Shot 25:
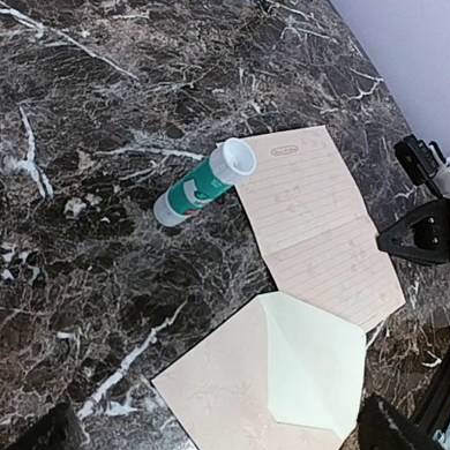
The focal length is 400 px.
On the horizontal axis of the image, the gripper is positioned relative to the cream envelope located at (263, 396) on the left.
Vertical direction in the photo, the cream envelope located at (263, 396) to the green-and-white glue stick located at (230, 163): up.
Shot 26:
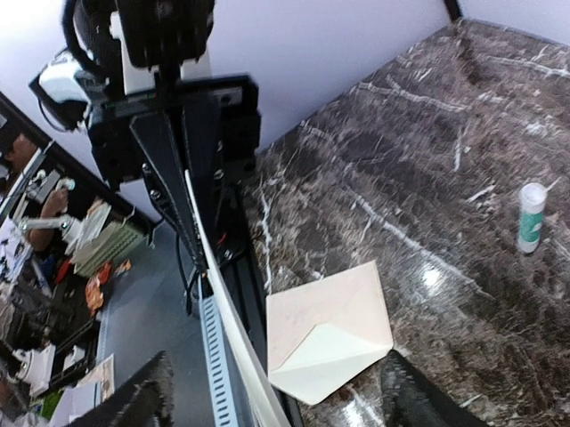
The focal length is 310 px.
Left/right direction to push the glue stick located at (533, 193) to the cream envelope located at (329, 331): left.
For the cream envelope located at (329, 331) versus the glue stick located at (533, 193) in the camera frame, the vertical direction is down.
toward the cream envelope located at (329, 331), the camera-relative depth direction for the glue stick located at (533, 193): farther
